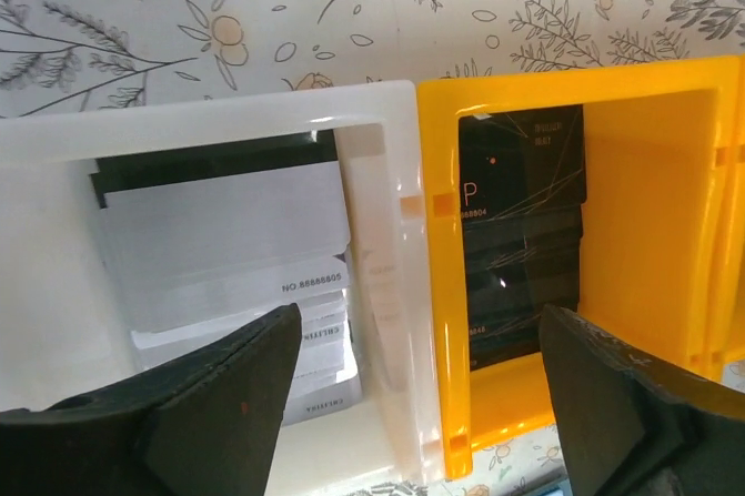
[request] Determine the left-right offset of the black vip card seen at (523, 144) from the fingertips.
[A] left 45mm [B] right 45mm
[reply] [B] right 45mm
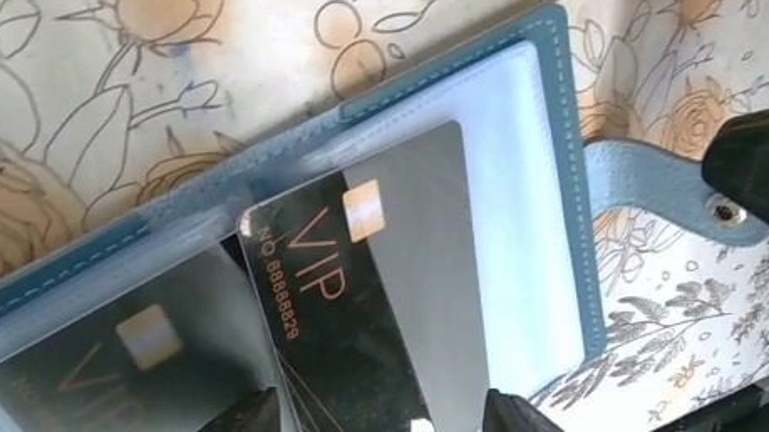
[request] Determine the left-right offset of the black vip card seen at (349, 379) from the fingertips. Report lengths in millimetres.
[reply] left 8mm
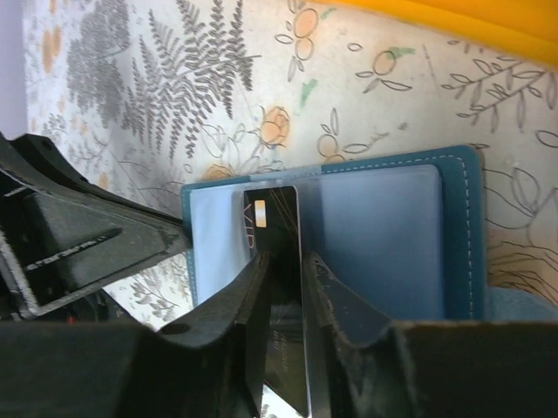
[request] Determine the left-right offset of the black vip card from the fingertips. Report lengths in millimetres.
[reply] left 6mm
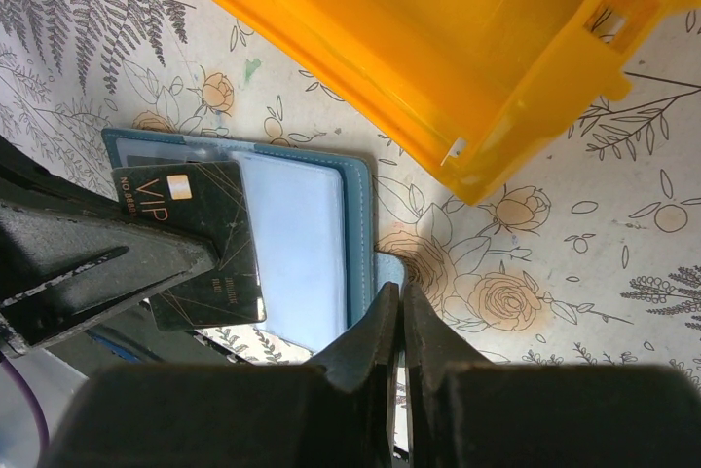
[request] Determine the left-right offset of the black vip card seen at (183, 195) from the fingertips.
[A] right 100mm [B] left 100mm
[reply] [B] left 100mm
